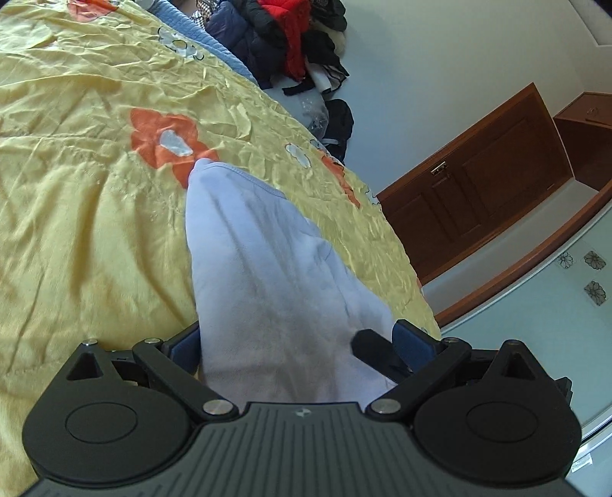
Q: Give me the depth of the spot at pixel (352, 265). Round it.
A: 36 centimetres
Q: Give me the depth of the spot at pixel (456, 221). Round it.
A: 202 centimetres
Q: Give me the depth of the spot at pixel (85, 209). Round it.
A: 11 centimetres
Q: Give me the depth of the spot at pixel (113, 62). Round it.
A: 19 centimetres
